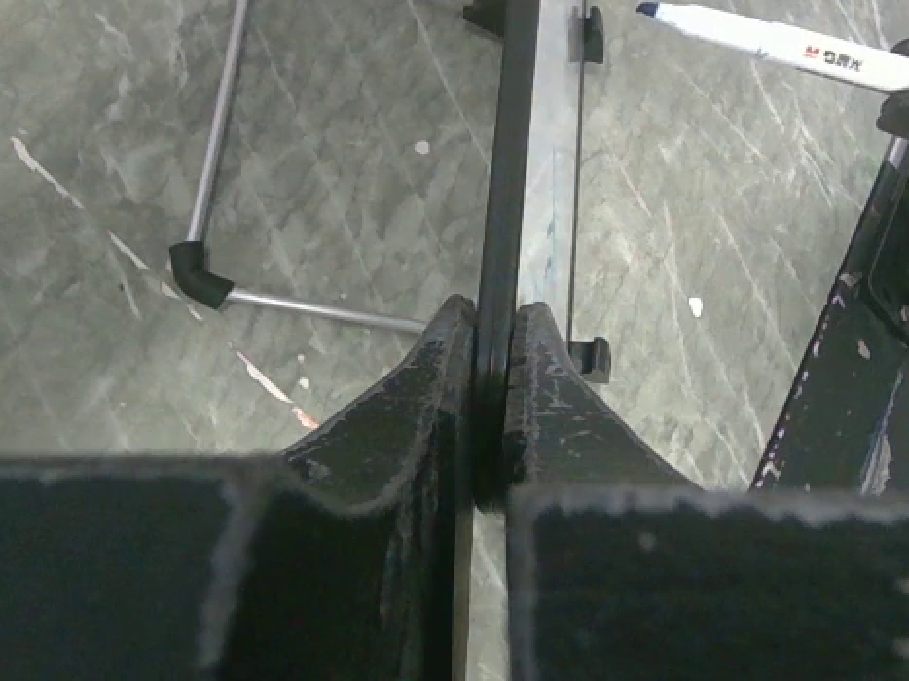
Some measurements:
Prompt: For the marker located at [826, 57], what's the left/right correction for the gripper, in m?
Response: Right: 0.08 meters

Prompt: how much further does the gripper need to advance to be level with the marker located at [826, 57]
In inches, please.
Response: About 3 inches

